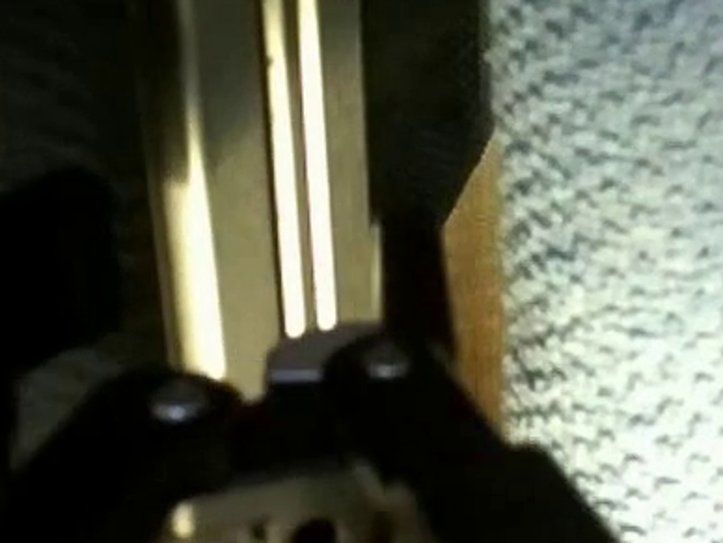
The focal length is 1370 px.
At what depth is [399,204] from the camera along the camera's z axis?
24.3 centimetres

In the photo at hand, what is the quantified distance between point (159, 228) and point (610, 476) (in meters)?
0.072

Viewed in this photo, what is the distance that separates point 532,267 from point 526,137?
1.8 cm

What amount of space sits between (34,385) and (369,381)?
38 mm

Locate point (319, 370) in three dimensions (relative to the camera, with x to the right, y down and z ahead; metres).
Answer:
(-0.004, 0.009, 0.130)

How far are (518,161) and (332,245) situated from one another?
4.7 cm

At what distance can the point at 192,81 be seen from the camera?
0.164 m

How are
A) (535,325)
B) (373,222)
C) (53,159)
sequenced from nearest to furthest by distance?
(53,159) < (535,325) < (373,222)

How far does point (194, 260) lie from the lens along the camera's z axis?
171 mm

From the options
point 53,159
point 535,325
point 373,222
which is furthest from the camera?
point 373,222

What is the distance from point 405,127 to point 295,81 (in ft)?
0.145

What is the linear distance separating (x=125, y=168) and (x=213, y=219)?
2.5cm

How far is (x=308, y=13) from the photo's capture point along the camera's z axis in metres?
0.200

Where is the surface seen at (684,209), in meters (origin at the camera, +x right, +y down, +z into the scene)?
(0.042, -0.008, 0.177)

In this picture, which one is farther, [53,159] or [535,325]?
[535,325]

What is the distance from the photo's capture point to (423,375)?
125 mm

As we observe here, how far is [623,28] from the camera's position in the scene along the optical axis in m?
0.168

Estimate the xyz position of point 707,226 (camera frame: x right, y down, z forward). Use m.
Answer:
(0.046, -0.006, 0.179)

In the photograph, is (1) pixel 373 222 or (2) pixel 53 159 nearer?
(2) pixel 53 159

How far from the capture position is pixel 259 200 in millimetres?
188

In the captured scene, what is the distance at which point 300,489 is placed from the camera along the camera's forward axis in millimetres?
119

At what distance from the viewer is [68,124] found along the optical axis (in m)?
0.140
